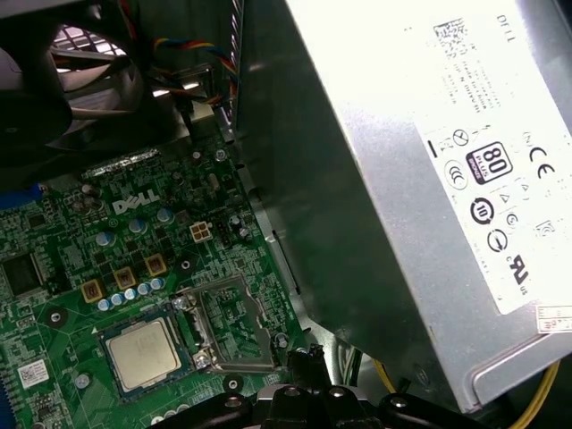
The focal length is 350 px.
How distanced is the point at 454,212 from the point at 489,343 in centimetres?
3.2

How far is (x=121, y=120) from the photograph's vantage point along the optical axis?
5.85 inches

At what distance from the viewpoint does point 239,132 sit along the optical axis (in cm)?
21.2

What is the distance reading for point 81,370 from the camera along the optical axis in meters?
0.19

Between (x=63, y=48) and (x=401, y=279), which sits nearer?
(x=401, y=279)

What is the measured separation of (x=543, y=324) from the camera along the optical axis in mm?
86

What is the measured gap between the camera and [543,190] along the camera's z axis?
9.1 cm

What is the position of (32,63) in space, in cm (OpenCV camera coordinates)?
(-7.6, -4.6, 10.4)

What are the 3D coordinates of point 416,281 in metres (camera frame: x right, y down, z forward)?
(0.031, 0.015, 0.083)

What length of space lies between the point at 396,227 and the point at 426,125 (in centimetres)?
2.7

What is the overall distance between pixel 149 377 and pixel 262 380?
6.4 cm

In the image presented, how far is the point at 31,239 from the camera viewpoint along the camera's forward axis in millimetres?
199

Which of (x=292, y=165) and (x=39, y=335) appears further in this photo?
(x=39, y=335)

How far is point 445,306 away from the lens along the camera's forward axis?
0.273 feet

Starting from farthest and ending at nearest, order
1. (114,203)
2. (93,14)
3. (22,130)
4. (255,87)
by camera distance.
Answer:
(114,203)
(255,87)
(22,130)
(93,14)

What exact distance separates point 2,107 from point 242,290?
14.7cm

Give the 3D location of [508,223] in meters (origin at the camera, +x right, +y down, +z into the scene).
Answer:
(0.056, 0.001, 0.088)

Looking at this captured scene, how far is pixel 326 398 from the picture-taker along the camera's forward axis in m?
0.11

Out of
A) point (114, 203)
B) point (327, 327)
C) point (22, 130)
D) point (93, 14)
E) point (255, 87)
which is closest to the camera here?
point (93, 14)

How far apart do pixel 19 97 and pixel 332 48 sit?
0.09m

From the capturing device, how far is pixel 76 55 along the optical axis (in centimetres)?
13.2

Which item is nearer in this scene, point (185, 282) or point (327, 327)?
point (327, 327)

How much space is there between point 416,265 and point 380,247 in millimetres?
10
